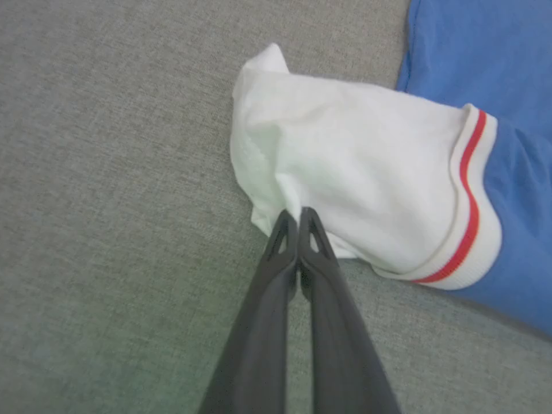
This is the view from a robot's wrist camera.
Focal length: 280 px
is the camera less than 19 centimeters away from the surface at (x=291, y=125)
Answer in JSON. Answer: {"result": true}
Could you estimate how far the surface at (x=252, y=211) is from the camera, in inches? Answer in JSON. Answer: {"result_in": 4.5}
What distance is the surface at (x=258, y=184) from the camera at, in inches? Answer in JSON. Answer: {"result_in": 4.4}
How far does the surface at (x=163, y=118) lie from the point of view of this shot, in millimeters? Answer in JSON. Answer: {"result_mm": 120}
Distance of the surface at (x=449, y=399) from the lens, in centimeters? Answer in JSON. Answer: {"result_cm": 11.0}
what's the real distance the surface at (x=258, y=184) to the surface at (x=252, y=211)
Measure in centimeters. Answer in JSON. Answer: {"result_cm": 1.2}
